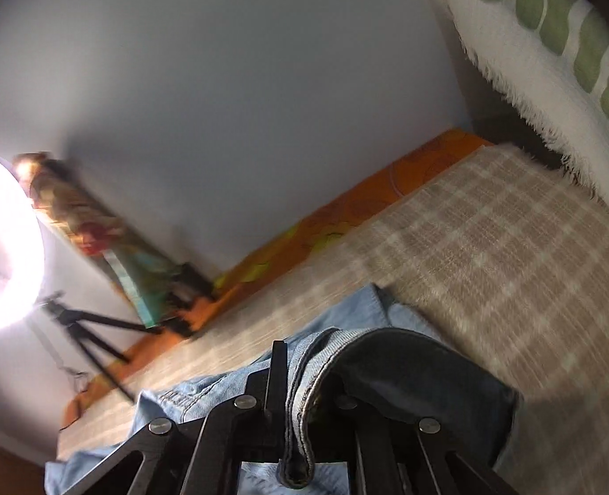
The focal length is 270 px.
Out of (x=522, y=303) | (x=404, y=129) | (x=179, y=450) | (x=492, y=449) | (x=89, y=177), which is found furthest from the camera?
(x=404, y=129)

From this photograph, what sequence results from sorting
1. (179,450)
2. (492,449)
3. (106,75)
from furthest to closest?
(106,75), (492,449), (179,450)

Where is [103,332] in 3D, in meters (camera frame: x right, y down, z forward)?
(-0.357, 0.143, 0.371)

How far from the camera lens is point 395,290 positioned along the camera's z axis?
21.4 centimetres

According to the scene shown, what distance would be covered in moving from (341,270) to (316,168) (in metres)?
0.157

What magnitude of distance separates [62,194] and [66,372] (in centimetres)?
47.0

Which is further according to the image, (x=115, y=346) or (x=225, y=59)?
(x=115, y=346)

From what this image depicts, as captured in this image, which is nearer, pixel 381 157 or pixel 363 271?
pixel 363 271

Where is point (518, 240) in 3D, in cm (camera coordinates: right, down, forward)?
(18.5, -1.2, 18.3)

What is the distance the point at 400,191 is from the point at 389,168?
64 mm

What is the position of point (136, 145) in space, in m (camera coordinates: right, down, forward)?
(-0.193, -0.125, 0.260)

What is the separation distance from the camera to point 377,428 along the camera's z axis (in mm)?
63

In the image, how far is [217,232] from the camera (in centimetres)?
36.2

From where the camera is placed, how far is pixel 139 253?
0.255 metres

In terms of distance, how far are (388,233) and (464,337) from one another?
12.9 cm

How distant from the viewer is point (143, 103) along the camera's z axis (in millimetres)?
236

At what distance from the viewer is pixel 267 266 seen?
0.343 metres

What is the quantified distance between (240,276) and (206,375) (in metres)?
0.140

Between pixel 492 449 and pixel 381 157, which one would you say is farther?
pixel 381 157

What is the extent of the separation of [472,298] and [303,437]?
0.166 metres

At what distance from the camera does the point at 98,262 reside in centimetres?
22.7

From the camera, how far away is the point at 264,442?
2.53 inches

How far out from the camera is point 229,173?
323mm
